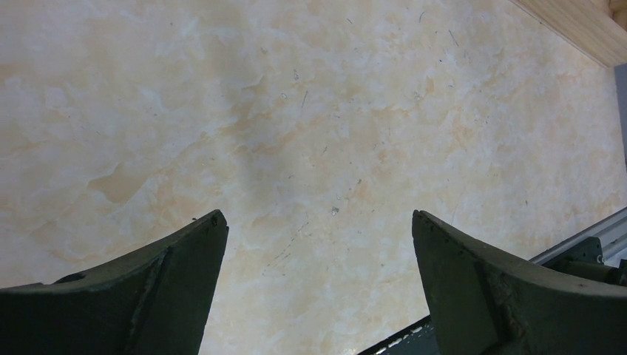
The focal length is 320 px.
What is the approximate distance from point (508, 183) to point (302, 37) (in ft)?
1.145

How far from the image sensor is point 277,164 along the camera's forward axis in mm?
316

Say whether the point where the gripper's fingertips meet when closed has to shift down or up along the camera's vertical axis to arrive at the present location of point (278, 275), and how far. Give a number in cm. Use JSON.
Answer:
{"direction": "down", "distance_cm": 7.8}

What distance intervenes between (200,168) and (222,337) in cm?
15.8

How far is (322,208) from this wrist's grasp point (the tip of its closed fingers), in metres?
0.187

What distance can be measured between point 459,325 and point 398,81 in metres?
0.320

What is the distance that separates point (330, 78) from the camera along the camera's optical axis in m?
0.338

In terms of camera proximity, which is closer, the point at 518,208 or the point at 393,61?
the point at 393,61

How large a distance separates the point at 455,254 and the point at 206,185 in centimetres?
23.8

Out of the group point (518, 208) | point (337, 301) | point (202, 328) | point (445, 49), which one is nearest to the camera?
point (202, 328)

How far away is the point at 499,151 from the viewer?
0.444 meters

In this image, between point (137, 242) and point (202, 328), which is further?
point (137, 242)

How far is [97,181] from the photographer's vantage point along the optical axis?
0.836 ft

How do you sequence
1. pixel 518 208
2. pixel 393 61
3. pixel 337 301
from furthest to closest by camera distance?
pixel 518 208
pixel 393 61
pixel 337 301

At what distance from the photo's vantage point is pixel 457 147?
1.349 feet

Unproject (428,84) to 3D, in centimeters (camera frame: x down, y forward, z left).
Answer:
(-11.4, 39.1, -13.5)

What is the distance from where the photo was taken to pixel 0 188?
0.231m

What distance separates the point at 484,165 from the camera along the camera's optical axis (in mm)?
433

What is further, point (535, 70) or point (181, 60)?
point (535, 70)

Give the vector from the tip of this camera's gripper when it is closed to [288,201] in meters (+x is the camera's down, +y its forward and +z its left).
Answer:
(0.005, 0.171, 0.030)

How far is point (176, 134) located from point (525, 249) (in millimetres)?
492

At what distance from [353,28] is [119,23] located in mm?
224

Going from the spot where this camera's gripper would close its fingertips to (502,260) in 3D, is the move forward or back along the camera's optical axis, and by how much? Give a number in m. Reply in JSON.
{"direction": "back", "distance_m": 0.060}

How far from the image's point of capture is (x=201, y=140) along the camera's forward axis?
28.7 centimetres

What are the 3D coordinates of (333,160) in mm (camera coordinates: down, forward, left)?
(-19, 340, -15)

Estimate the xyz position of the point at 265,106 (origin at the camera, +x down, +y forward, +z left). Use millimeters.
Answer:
(-69, 310, 52)

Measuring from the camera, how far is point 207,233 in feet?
0.401
